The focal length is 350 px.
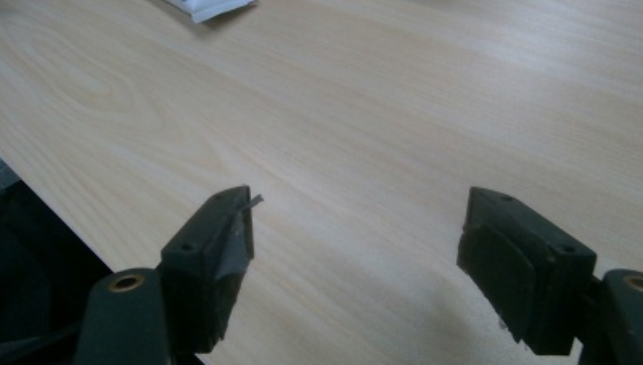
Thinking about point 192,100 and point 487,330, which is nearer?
point 487,330

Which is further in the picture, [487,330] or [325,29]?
[325,29]

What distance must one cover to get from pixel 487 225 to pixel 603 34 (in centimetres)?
16.9

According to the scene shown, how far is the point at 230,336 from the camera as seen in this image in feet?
0.410

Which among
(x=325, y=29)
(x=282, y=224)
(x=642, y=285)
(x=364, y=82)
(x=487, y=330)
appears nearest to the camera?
(x=642, y=285)

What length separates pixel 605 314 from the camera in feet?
0.195

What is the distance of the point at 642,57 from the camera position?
0.168 metres

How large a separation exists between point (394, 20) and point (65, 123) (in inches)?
7.86

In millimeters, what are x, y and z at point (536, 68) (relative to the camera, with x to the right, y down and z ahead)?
(108, -58, 174)

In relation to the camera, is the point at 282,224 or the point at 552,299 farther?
the point at 282,224

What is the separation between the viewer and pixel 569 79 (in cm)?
16.7

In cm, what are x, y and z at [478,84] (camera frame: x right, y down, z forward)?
(7.8, -4.9, 17.3)

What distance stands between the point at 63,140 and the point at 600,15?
0.301 metres

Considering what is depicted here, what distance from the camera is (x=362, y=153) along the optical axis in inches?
6.31

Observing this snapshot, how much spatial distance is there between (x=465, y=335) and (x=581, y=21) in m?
0.182

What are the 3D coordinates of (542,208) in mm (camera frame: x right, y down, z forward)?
(87, 10, 135)

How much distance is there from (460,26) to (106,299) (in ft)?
0.693

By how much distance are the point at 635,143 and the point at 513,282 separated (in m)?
0.122

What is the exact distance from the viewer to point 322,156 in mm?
162

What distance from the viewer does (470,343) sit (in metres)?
0.114

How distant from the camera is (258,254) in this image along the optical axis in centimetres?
14.0

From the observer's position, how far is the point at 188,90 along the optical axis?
199mm

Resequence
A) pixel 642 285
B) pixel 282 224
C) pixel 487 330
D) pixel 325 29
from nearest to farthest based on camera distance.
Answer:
pixel 642 285
pixel 487 330
pixel 282 224
pixel 325 29
